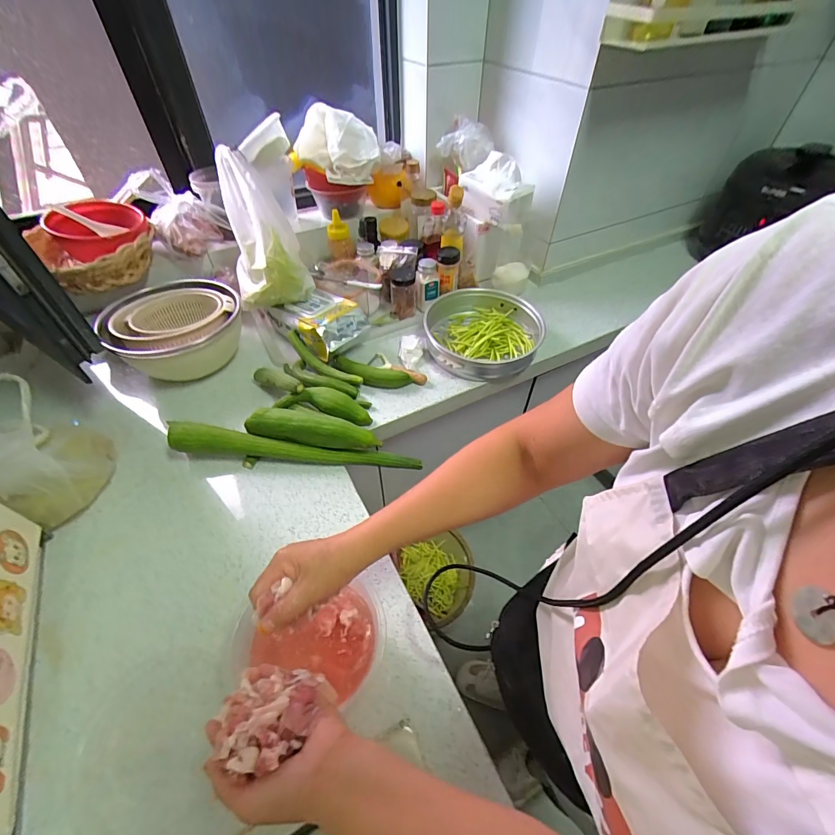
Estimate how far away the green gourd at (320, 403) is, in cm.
73.5
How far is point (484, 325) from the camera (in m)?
0.83
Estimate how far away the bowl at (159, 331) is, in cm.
80.4
